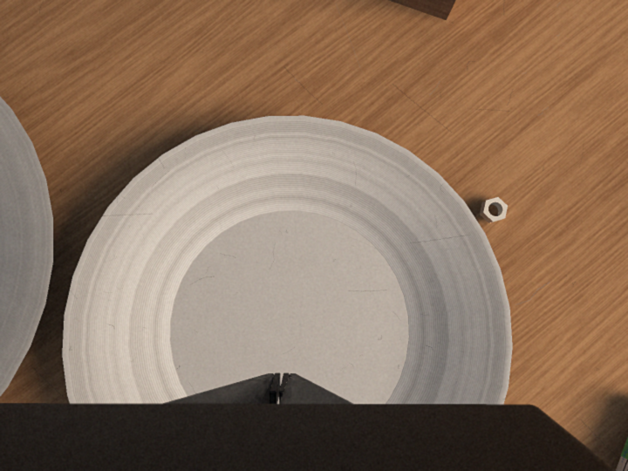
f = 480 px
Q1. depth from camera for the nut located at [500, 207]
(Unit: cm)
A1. It's 28.1 centimeters away.

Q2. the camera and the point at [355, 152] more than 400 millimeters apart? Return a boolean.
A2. False

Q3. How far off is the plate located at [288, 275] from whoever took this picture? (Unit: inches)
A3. 10.8 inches or so.

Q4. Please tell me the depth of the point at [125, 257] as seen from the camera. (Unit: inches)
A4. That's 10.4 inches.

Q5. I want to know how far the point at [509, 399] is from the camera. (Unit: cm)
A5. 27.1 centimeters from the camera.

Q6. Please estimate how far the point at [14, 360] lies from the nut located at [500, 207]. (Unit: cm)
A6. approx 27.9 centimeters

